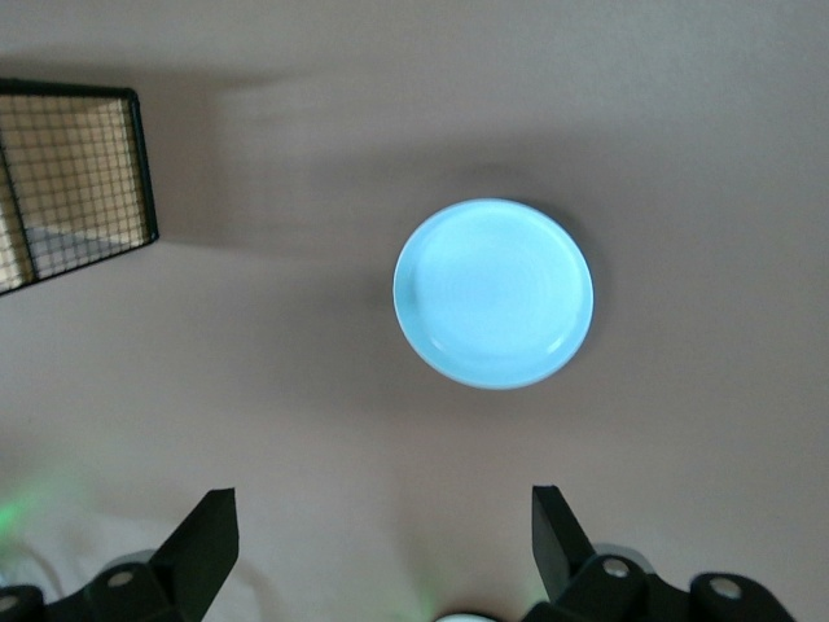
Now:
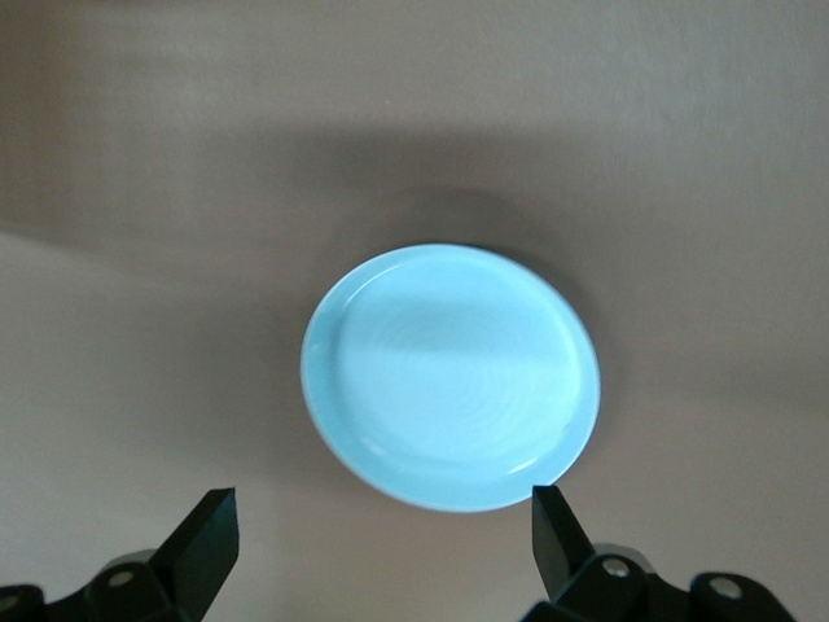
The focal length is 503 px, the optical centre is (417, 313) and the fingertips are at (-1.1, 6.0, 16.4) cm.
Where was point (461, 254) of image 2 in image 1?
[493, 207]
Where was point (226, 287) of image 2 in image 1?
[335, 256]
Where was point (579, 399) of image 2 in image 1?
[582, 297]
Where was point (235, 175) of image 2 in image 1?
[334, 181]
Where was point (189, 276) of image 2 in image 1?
[309, 253]
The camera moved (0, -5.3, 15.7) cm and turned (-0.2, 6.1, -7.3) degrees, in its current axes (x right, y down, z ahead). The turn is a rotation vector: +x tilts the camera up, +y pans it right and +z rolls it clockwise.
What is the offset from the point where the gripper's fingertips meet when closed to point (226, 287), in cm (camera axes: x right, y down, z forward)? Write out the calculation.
In image 1: (335, 256)
Lens distortion: small
With the camera's turn undone = (335, 256) rotated by (0.2, -6.1, 7.3) degrees = (287, 239)
Parallax in x = 287 - 226 = 61 px
Pixels from centre = 287 - 417 = -130 px
Depth = (focal length * move right - pixels from centre * move ahead) / parallax = (503 * 0 - (-130) * 15.7) / 61 = (0 - (-2041)) / 61 = 2041 / 61 = 33.5 cm
Right of the camera = (x - centre x) * depth / focal length = (226 - 417) * 33.5 / 503 = -12.7 cm
Down from the camera = (y - centre y) * depth / focal length = (287 - 313) * 33.5 / 503 = -1.7 cm
From the fingertips = (right, down, depth) - fingertips = (-12.7, -1.7, 33.5) - (-1.1, 6.0, 16.4) = (-11.6, -7.7, 17.1) cm
Is that point where the fingertips would close? no
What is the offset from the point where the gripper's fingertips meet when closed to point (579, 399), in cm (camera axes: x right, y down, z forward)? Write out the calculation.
In image 1: (582, 297)
Lens distortion: small
With the camera's turn undone = (582, 297) rotated by (0.2, -6.1, 7.3) degrees = (525, 313)
Parallax in y = 313 - 399 = -86 px
Pixels from centre = 313 - 313 = 0 px
Depth = (focal length * move down - pixels from centre * move ahead) / parallax = (503 * (-5.3) - 0 * 15.7) / (-86) = (-2665.9 - 0) / (-86) = -2665.9 / (-86) = 31.0 cm
Right of the camera = (x - centre x) * depth / focal length = (579 - 417) * 31.0 / 503 = 10.0 cm
Down from the camera = (y - centre y) * depth / focal length = (399 - 313) * 31.0 / 503 = 5.3 cm
From the fingertips = (right, down, depth) - fingertips = (10.0, 5.3, 31.0) - (-1.1, 6.0, 16.4) = (11.1, -0.7, 14.6) cm
Is that point where the fingertips would close? no
